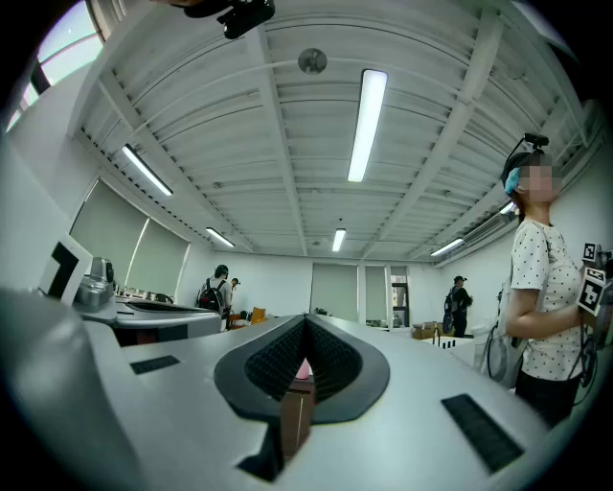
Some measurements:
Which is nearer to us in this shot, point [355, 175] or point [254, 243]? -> Point [355, 175].
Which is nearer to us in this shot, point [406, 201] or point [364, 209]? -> Point [406, 201].
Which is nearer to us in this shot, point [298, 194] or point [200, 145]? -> Point [200, 145].
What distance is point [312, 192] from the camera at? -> 7.7 ft.
